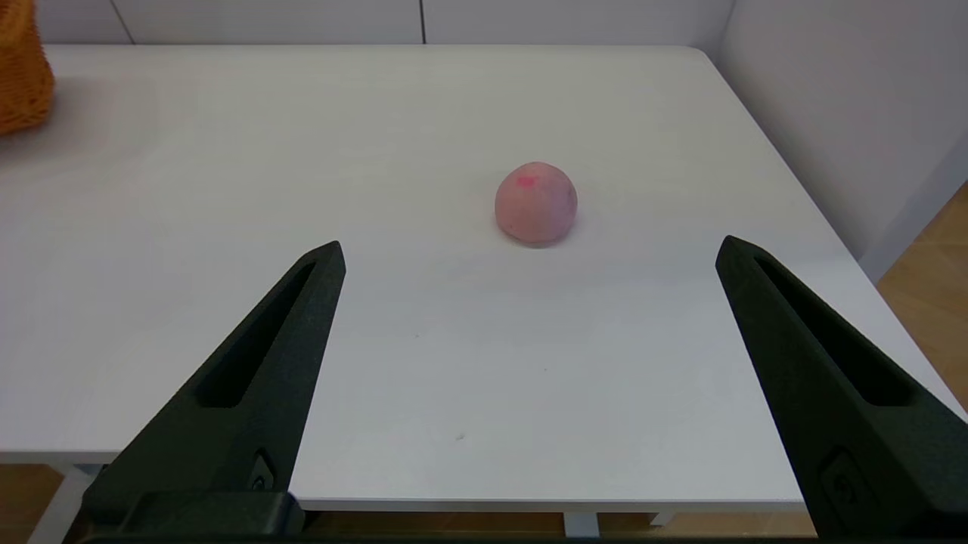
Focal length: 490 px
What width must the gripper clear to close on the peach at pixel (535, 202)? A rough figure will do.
6 cm
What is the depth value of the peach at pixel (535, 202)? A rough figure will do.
36 cm
